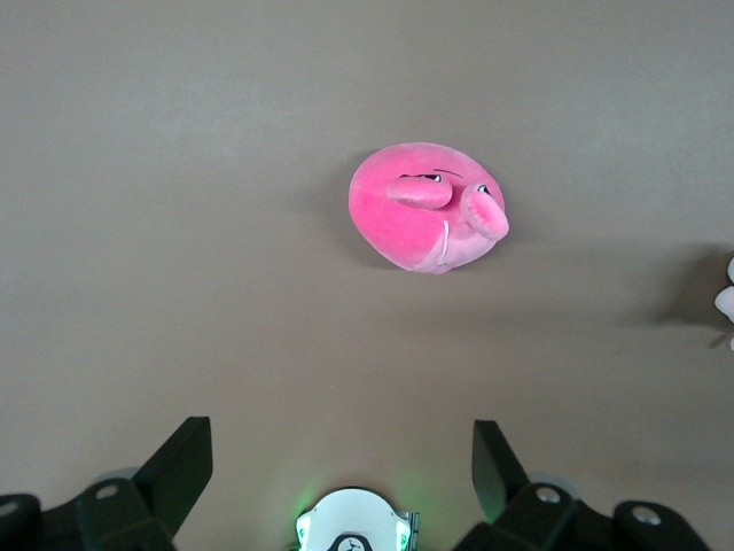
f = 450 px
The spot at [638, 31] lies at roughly 53.5 cm from the camera.
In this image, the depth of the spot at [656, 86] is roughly 54.9 cm.
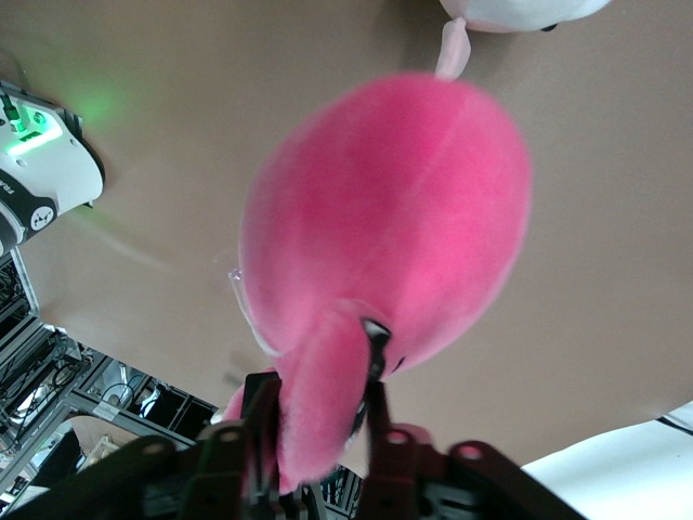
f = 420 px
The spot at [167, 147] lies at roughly 59.3 cm from the camera.
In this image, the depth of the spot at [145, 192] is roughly 67.5 cm.
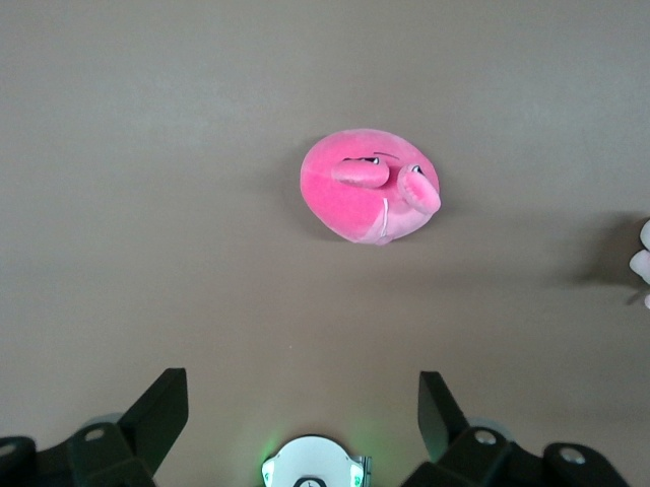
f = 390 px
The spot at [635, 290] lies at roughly 61.4 cm from the camera.
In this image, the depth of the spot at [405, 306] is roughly 63.3 cm.
